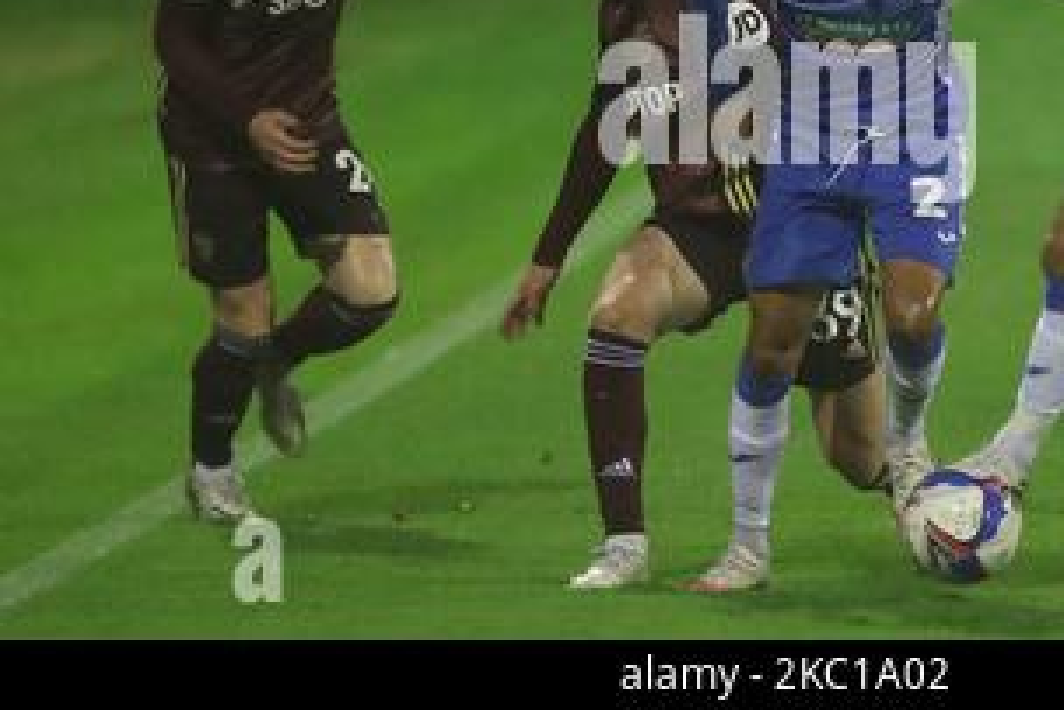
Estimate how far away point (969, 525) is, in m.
11.352
